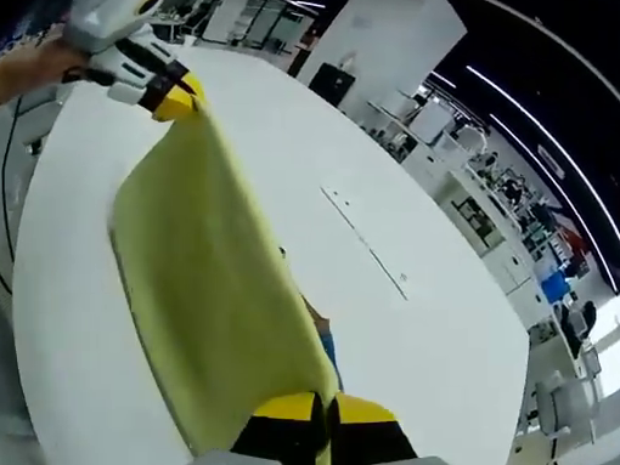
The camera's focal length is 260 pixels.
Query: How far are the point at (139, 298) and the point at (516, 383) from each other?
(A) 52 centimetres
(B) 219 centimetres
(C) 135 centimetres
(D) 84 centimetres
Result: D
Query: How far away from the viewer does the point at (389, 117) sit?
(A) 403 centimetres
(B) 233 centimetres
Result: B
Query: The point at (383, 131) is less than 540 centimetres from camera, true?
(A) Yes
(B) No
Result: A
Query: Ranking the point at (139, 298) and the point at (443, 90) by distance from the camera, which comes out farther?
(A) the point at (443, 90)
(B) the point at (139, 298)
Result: A
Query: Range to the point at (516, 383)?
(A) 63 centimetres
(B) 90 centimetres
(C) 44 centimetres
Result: C
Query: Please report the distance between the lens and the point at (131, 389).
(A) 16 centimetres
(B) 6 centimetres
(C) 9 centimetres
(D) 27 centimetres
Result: A
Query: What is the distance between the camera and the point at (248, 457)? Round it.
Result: 5 centimetres
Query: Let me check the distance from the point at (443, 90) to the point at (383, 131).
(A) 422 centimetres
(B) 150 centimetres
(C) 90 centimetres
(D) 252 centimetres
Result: A
